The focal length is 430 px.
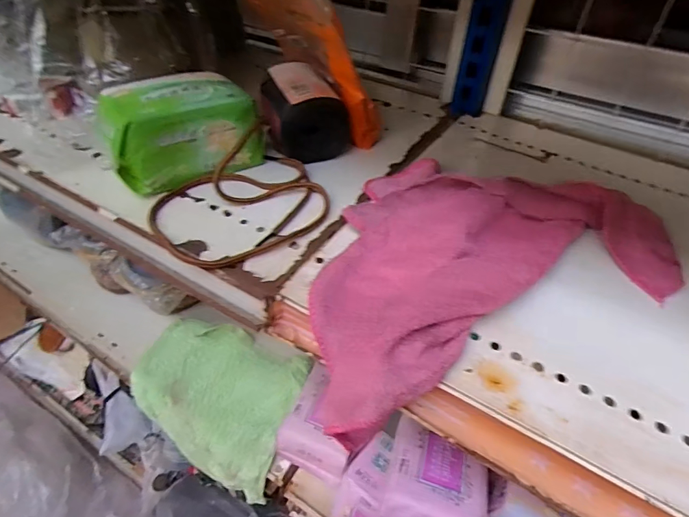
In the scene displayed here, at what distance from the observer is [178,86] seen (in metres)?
0.35

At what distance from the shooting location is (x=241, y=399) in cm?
53.3

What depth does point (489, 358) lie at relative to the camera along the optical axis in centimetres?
24.3

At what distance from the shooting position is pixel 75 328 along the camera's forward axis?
0.61m

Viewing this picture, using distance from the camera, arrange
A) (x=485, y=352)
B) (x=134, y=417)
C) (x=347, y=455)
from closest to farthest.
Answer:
(x=485, y=352) < (x=347, y=455) < (x=134, y=417)

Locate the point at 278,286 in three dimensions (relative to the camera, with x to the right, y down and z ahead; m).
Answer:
(-0.043, 0.018, 0.278)

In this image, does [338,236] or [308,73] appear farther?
[308,73]

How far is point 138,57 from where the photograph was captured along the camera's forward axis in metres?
0.39

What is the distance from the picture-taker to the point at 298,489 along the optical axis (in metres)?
0.46

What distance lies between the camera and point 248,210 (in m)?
0.34

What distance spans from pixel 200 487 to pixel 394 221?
0.57 meters

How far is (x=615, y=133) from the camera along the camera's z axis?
47.0 cm

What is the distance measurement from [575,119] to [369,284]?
0.37m

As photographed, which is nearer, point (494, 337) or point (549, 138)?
point (494, 337)

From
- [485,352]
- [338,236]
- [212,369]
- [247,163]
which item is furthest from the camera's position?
[212,369]

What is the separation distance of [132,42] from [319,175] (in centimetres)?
21.5

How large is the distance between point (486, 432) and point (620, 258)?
0.17 m

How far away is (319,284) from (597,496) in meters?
0.18

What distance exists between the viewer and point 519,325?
0.26 meters

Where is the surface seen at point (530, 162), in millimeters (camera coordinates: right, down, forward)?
(181, -93, 417)

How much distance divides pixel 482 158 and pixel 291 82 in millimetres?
195

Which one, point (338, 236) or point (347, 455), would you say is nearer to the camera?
point (338, 236)

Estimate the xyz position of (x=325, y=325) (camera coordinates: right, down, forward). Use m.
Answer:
(-0.012, 0.040, 0.254)
